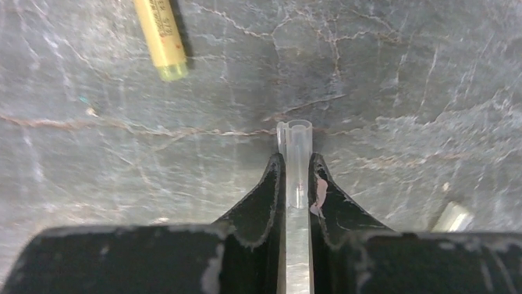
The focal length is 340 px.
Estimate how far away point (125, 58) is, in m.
0.123
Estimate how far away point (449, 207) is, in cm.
18.2
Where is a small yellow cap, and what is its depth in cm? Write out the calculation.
Position in the image: (172, 73)
Edges: (159, 75), (186, 69)
Span in pixels = sqrt((186 - 159)^2 + (75 - 69)^2) = 28 px
Physical span ≈ 1.0 cm
Distance from the camera = focal length * physical span / span in pixels = 340 * 1.0 / 28 = 12.1 cm
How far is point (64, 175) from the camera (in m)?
0.136
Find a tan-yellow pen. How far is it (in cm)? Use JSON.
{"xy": [155, 20], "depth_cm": 11.2}
